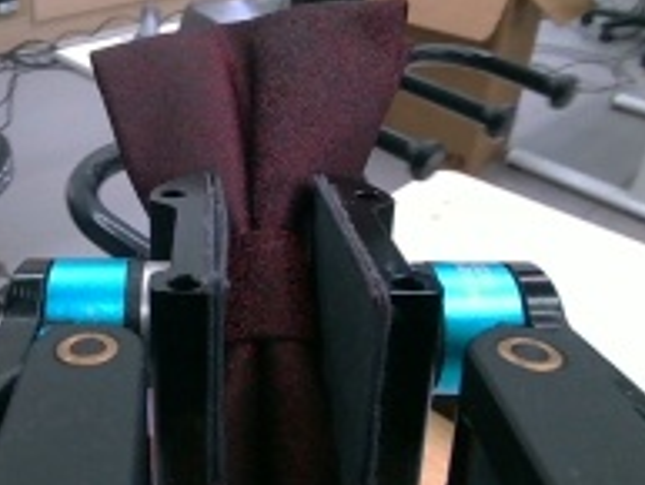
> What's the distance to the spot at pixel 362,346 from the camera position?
9 cm
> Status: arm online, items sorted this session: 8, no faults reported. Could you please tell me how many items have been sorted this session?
8 items have been sorted this session.
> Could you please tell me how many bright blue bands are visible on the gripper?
Two blue bands
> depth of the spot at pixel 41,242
156 cm
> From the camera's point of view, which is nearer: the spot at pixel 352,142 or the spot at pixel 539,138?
The spot at pixel 352,142
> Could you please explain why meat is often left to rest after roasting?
Resting lets the juices settle back through the meat, so less is lost when it is carved.
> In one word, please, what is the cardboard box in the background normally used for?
Storage
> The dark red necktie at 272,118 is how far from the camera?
12 cm
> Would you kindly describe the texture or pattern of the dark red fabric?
Finely speckled
